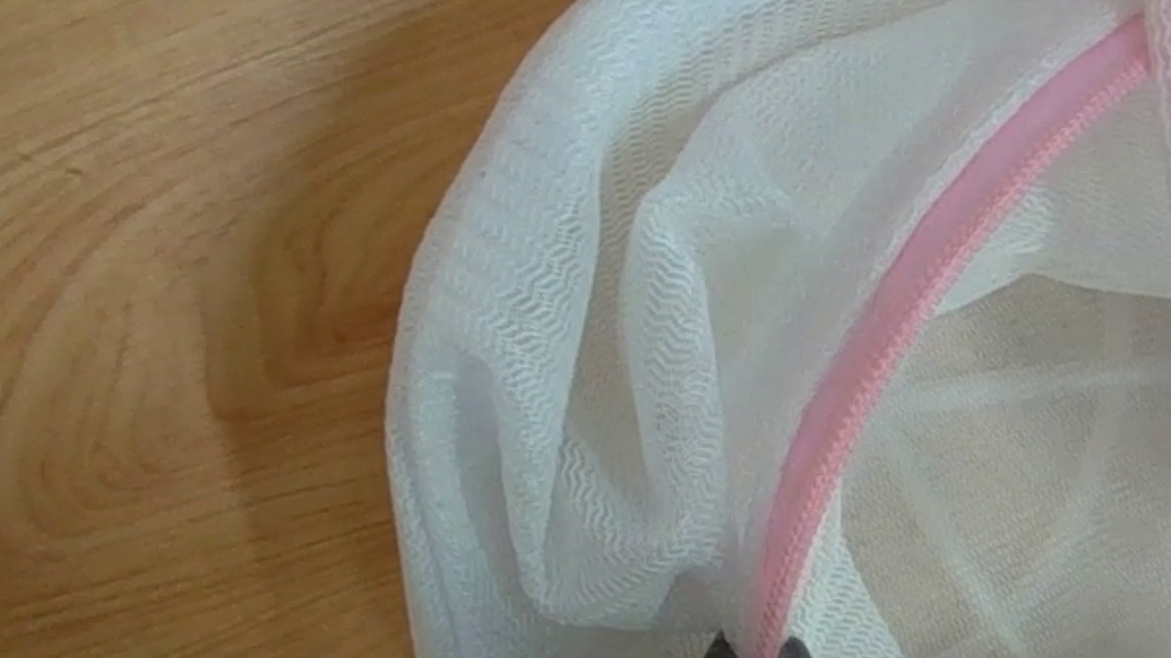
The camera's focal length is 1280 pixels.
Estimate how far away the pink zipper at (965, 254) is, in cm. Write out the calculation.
Physical span ≈ 6.5 cm
Edges: (748, 609), (1100, 37)
Apparent span = √((1100 - 748)² + (609 - 37)²) = 672 px
Distance from the camera = focal length × physical span / apparent span = 1280 × 6.5 / 672 = 12.4 cm
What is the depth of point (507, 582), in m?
0.132
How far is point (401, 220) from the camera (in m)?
0.137
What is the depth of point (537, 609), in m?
0.133
